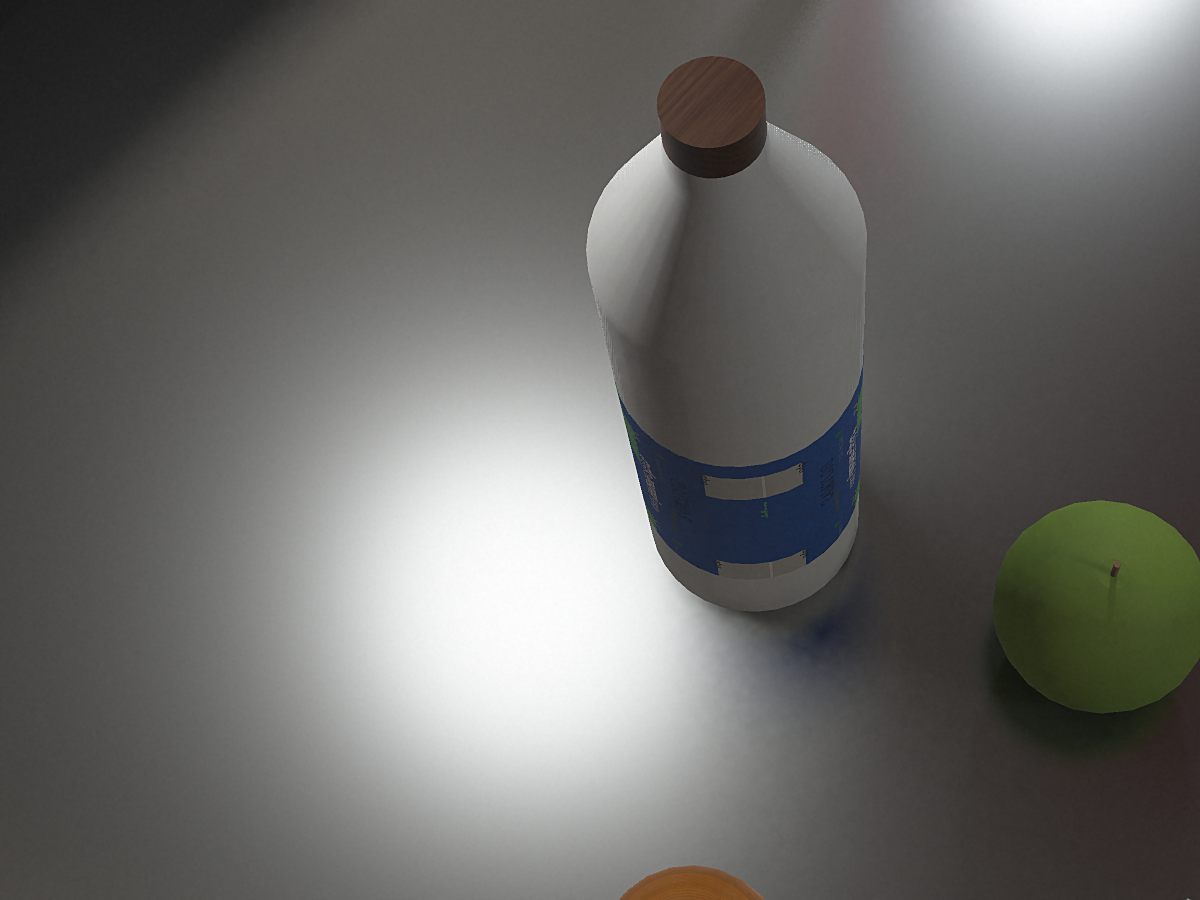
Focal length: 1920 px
Operator: How much distance separates the camera from the bottle at 736,340 in inches? Number only.
Robot: 22.8
Operator: I want to know how far pixel 529,729 is from the camera. Use inches. Number only.
Robot: 31.0
Operator: Using depth, how far is the bottle at 736,340 from pixel 843,527 in inches? Number only.
Robot: 7.9
Operator: Please compute the straight-line distance between pixel 1055,538 and pixel 1164,575. Use inches. Number only.
Robot: 1.6
Operator: How far from the camera would you say pixel 1055,538 is in inches? Number only.
Robot: 28.5
